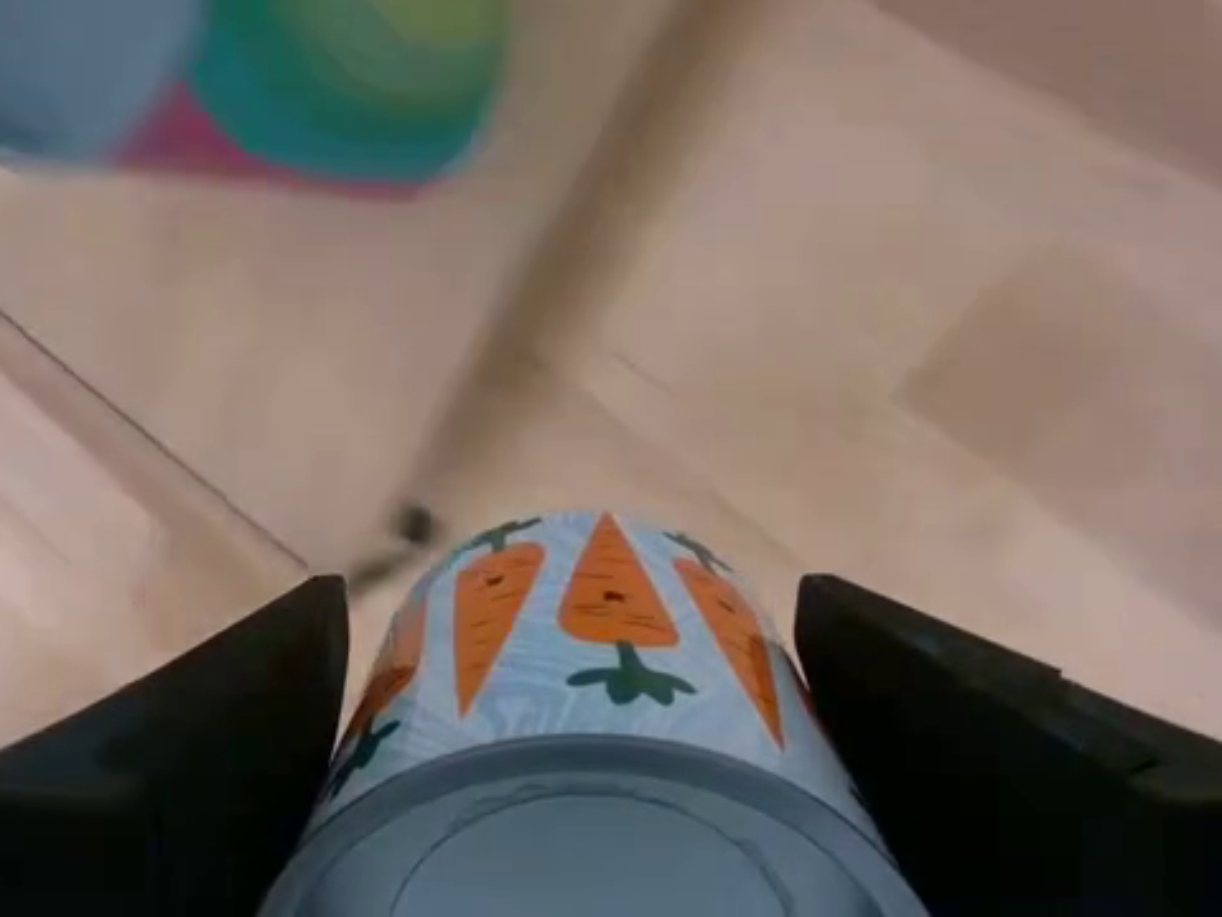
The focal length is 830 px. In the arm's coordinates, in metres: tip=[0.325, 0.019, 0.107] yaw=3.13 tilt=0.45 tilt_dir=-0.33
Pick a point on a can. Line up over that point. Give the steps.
Can: at (589, 767)
Spot straight below the gripper: (586, 604)
Gap right in the image: about 0.015 m
Gap up in the image: about 0.003 m
Image right, in the arm's axes = (cos(yaw), sin(yaw)) = (cos(3.13), sin(3.13)) = (-1.000, 0.012)
Image up, in the arm's axes = (-sin(yaw), cos(yaw)) = (-0.012, -1.000)
Move = gap right * image right + gap up * image up = 0.015 * (-1.000, 0.012) + 0.003 * (-0.012, -1.000) = (-0.015, -0.003) m
Target = tip + move = (0.325, 0.019) + (-0.015, -0.003) = (0.310, 0.016) m
Distance to move = sqrt((-0.015)^2 + (-0.003)^2) = 0.015 m
Already lined up (within 0.02 m)? 0.015 < 0.02, so yes
